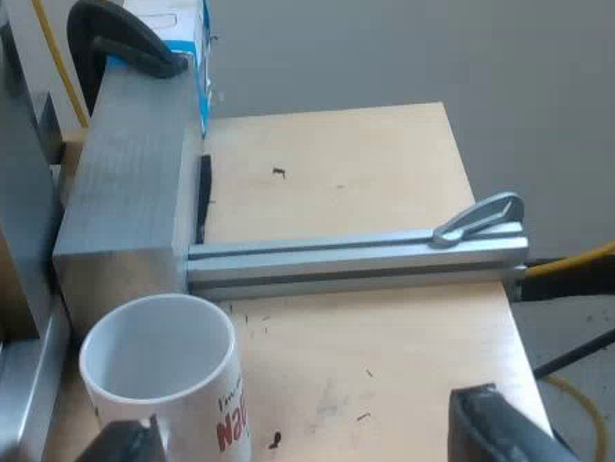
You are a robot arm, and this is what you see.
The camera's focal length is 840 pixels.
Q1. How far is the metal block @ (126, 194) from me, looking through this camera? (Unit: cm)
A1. Close to 58.3 cm.

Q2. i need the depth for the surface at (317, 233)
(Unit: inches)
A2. The camera is 26.3 in from the surface at (317, 233).

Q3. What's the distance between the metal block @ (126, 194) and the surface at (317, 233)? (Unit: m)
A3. roughly 0.160 m

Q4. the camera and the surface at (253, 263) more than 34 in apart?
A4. No

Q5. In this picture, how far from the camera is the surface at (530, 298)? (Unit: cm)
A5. Roughly 171.4 cm from the viewpoint.

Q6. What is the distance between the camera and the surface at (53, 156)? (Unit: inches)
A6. That's 29.1 in.

